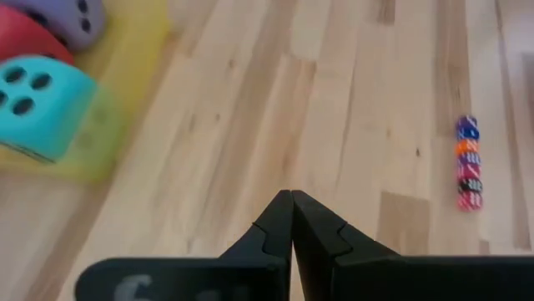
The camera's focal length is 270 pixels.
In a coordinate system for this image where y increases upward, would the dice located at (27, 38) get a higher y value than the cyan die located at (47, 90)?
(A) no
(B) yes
B

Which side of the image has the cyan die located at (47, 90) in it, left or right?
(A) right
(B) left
B

